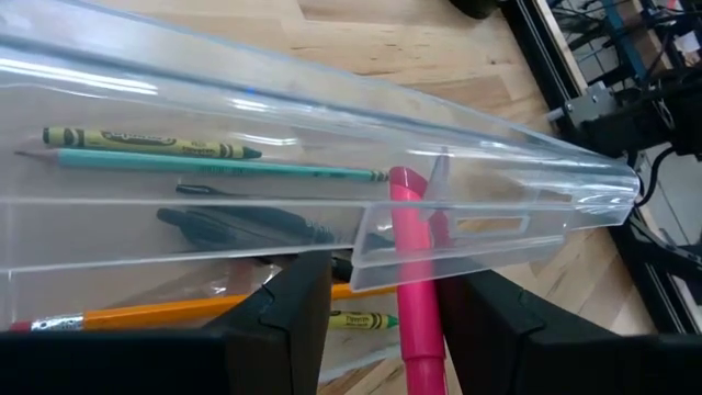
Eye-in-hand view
The gripper must shift which way to line up with the yellow-green crayon located at <344, 319>, left or right? Answer in JSON.
=> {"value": "left"}
Say how the jaws should travel, in their own frame, to arrive at the orange pencil. Give it in cm. Answer in JSON. Use signs: + is right and up and forward.
=> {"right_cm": -9.4, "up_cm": -3.7, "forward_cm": 2.1}
fingertips to the pink pen under 0.9 cm? Answer in JSON.
=> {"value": false}
Is moving up or moving down in the wrist cam view what aims the gripper at the yellow-green crayon located at <344, 319>? Answer in JSON.
=> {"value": "down"}
